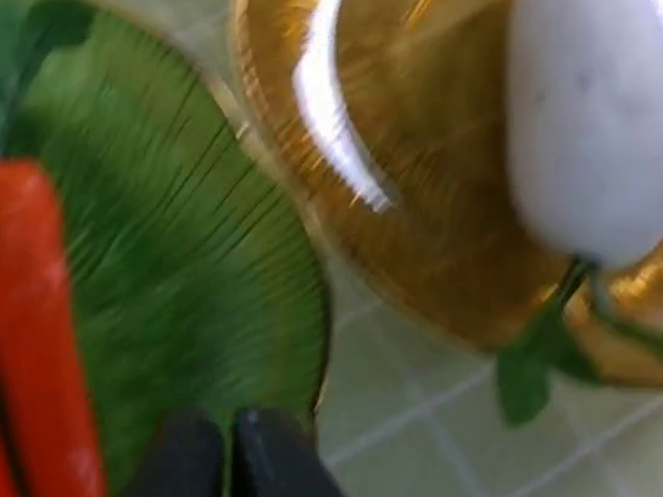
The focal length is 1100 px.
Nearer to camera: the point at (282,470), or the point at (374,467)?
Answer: The point at (282,470).
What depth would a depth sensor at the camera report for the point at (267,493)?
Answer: 9.6 centimetres.
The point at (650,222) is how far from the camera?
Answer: 38.0 centimetres.
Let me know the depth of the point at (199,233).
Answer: 35.4 centimetres.
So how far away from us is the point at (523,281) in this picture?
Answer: 39.2 centimetres.
